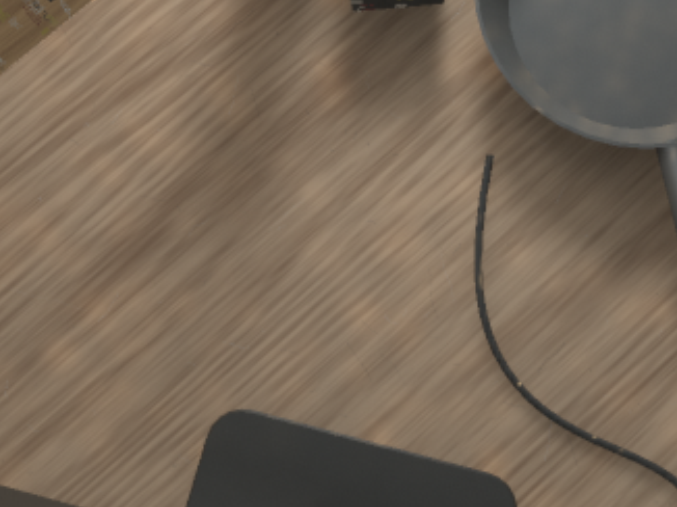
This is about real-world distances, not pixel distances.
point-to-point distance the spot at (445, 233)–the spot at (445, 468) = 16.6 centimeters.
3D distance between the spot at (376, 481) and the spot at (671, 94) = 35.0 centimeters.
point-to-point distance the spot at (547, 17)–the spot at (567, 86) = 5.5 centimeters.
